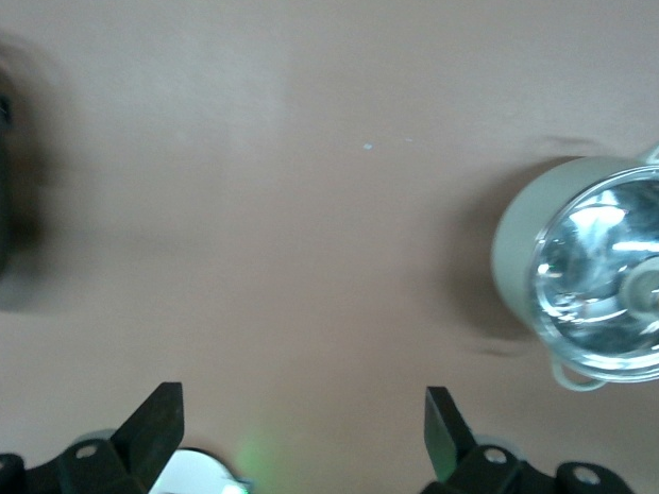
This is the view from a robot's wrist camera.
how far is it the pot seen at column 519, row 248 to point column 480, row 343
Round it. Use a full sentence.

The real-world distance between the pot seen at column 519, row 248 and point column 480, row 343 is approximately 20 cm.

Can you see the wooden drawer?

nope

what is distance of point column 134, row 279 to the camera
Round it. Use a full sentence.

From where the picture was taken, point column 134, row 279 is about 63 cm away.

